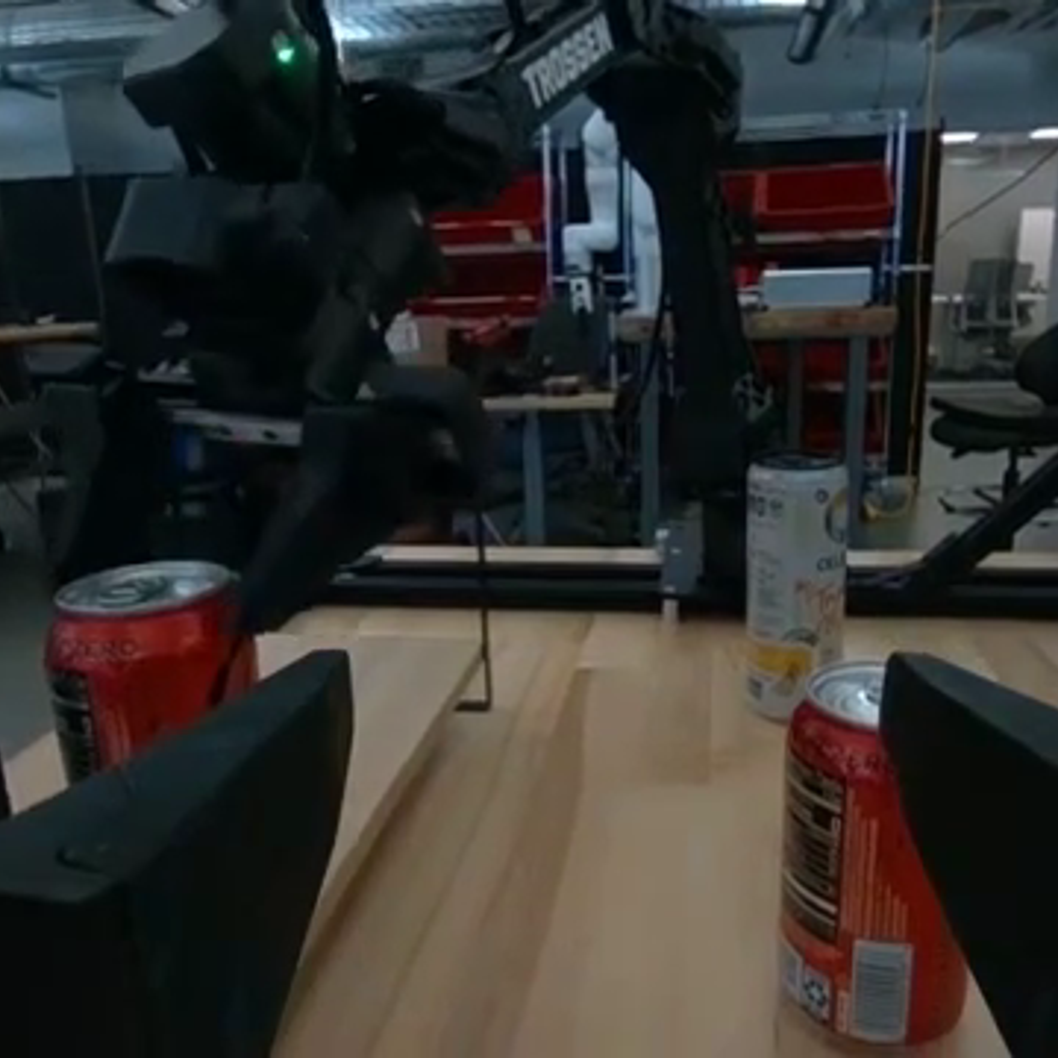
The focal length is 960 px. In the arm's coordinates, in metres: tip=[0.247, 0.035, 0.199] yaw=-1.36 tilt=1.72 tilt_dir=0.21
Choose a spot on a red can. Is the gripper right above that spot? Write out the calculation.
Red can: pixel (145, 656)
Spot straight below the gripper: below the image
Error right in the image ≈ -0.131 m
Error up in the image ≈ 0.163 m
Image right, in the arm's axes = (cos(yaw), sin(yaw)) = (cos(-1.36), sin(-1.36)) = (0.209, -0.978)
Image up, in the arm's axes = (-sin(yaw), cos(yaw)) = (0.978, 0.209)
Move = error right × image right + error up × image up = -0.131 × (0.209, -0.978) + 0.163 × (0.978, 0.209) = (0.132, 0.162) m
New position = tip + move = (0.247, 0.035) + (0.132, 0.162) = (0.379, 0.197) m
Length of the move = √(0.132² + 0.162²) = 0.209 m
Lined up (within 0.02 m)? 0.209 ≥ 0.02, so no
